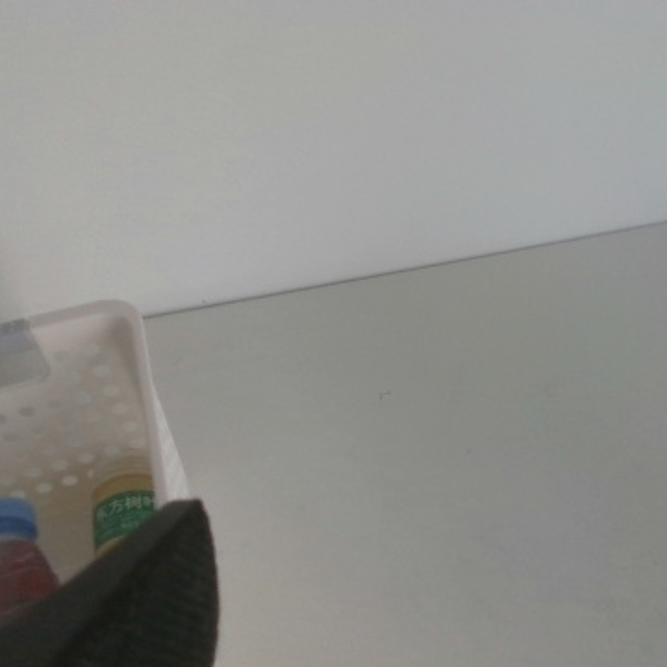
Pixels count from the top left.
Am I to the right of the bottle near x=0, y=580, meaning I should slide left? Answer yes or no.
Yes
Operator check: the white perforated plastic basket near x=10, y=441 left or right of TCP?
Confirmed: left.
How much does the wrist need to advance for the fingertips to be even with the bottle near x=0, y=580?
Roughly 0.234 metres.
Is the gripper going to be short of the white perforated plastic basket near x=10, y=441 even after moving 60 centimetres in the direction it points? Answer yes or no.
No
